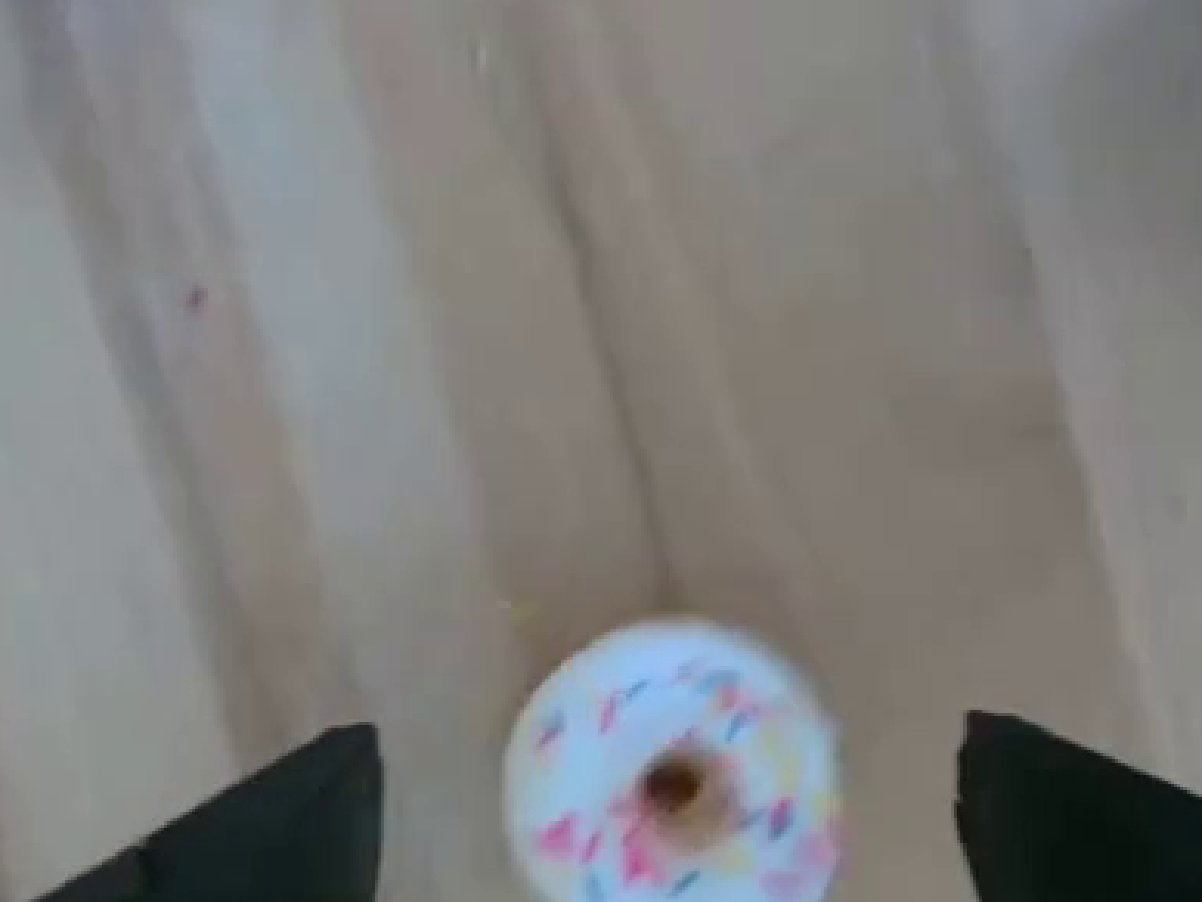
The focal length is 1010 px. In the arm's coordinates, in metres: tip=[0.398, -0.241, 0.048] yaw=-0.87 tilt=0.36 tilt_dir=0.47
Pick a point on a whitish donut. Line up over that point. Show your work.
Whitish donut: at (676, 788)
Going straight down, the gripper lands at: (625, 706)
Offset right in the picture ≈ 0.009 m
Offset up in the picture ≈ -0.014 m
Picture right, in the arm's axes = (cos(yaw), sin(yaw)) = (cos(-0.87), sin(-0.87)) = (0.645, -0.764)
Picture up, in the arm's axes = (-sin(yaw), cos(yaw)) = (0.764, 0.645)
Move = offset right · picture right + offset up · picture up = 0.009 · (0.645, -0.764) + (-0.014) · (0.764, 0.645) = (-0.005, -0.016) m
New position = tip + move = (0.398, -0.241) + (-0.005, -0.016) = (0.393, -0.257) m
Length of the move = √((-0.005)² + (-0.016)²) = 0.017 m
Lined up before moving (within 0.02 m)? 0.017 < 0.02, so yes
